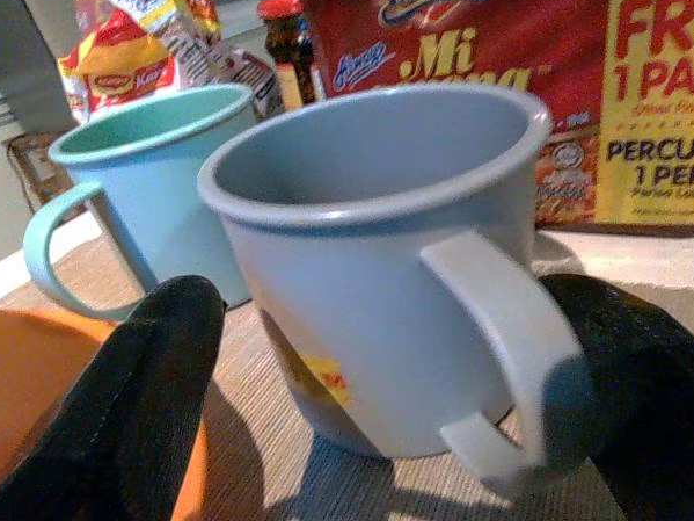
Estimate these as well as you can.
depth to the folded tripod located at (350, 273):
Can't see any folded tripod.
the point at (552, 482) / the point at (338, 59) distance:
18.1 cm.
camera depth of the point at (396, 67):
19.0 cm.
the grey mug located at (352, 261) to the point at (207, 352) straight line:
3.2 cm.
